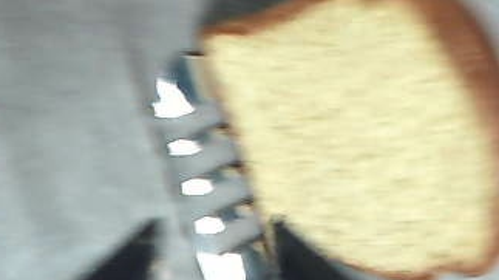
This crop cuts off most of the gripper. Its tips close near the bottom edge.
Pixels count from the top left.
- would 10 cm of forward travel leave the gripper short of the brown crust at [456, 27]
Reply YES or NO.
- YES.
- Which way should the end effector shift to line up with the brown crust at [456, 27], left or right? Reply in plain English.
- For the brown crust at [456, 27], it's right.
